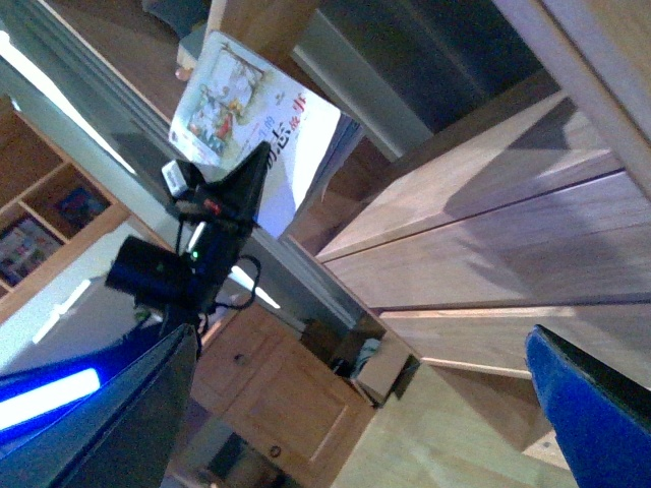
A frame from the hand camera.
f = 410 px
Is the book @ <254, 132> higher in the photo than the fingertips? yes
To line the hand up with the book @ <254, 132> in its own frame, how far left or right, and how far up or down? 7.8 centimetres left, 3.0 centimetres down
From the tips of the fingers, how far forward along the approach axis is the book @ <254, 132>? 32.4 centimetres
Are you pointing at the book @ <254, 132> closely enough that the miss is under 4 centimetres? no
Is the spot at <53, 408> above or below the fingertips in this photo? below
